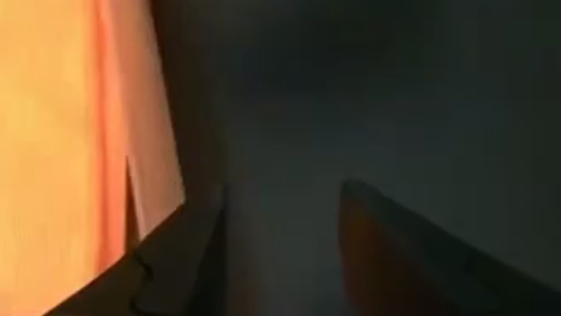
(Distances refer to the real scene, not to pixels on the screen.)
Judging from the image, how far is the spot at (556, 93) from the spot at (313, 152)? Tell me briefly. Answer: About 3.5 inches apart.
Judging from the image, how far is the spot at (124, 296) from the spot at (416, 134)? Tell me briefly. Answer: About 6.4 inches apart.
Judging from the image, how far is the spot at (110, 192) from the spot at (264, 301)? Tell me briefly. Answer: About 2.8 inches apart.
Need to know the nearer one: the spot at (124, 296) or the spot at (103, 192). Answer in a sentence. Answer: It looks like the spot at (124, 296) is nearer.
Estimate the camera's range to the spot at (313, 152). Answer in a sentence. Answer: I'd estimate 8.4 inches.
